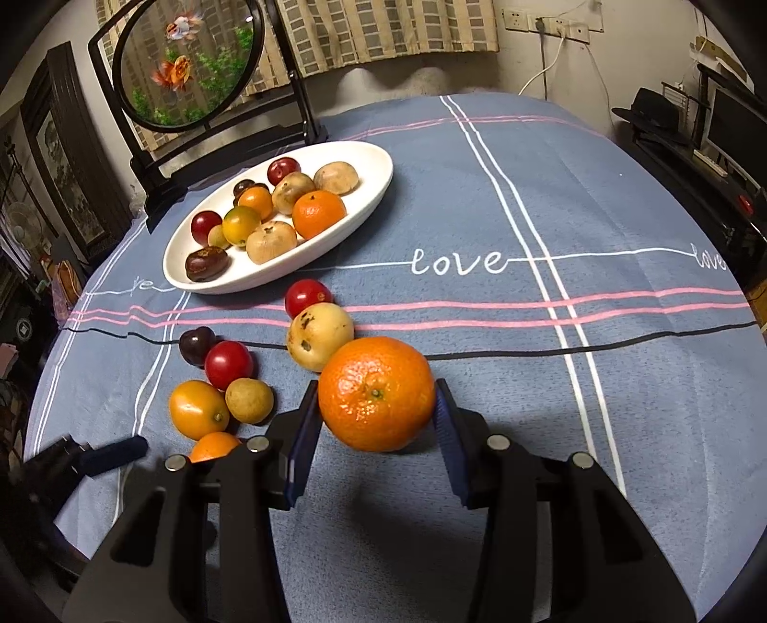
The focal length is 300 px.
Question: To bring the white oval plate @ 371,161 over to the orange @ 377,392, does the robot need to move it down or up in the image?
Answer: down

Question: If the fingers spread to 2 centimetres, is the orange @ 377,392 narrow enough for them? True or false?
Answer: false

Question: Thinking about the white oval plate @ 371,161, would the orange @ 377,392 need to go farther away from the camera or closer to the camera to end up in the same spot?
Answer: farther

